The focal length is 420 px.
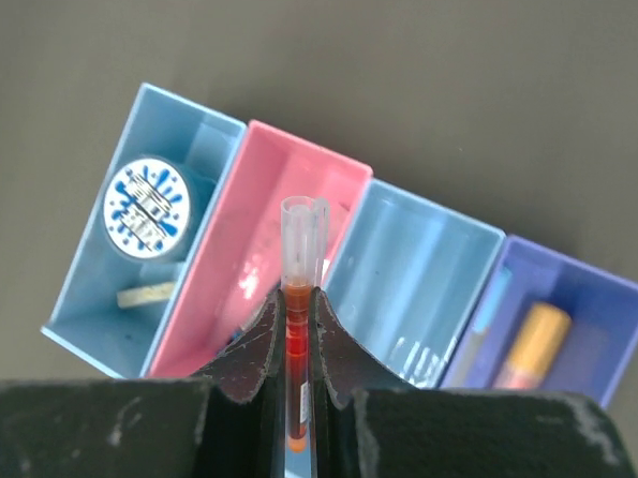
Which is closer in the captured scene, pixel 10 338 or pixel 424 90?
pixel 424 90

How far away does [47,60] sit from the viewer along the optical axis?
344 mm

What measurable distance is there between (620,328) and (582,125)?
5.20 inches

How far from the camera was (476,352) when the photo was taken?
0.272 m

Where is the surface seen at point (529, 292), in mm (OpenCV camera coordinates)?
(135, 34, 271)

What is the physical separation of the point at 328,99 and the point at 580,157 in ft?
0.558

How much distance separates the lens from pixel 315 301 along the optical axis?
128 millimetres

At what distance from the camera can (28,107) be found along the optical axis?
347 millimetres

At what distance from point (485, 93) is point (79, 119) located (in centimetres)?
31.1

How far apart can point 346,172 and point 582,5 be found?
0.187 metres

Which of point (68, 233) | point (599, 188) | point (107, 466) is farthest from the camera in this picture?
point (68, 233)

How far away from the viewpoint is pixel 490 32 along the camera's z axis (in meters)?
0.281

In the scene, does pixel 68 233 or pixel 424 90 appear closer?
pixel 424 90

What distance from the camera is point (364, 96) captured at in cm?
29.5

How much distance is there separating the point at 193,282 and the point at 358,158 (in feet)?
0.460

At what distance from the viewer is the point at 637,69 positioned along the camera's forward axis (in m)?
0.265

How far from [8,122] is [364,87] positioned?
0.302 meters

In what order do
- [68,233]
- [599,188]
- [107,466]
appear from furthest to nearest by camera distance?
[68,233], [599,188], [107,466]

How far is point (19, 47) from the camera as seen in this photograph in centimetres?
34.9

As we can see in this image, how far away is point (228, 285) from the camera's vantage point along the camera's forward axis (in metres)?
0.300

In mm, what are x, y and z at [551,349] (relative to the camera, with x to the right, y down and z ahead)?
(141, 67, 254)

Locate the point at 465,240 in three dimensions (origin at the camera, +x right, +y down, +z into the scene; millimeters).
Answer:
(96, 1, 277)

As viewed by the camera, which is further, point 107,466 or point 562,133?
point 562,133
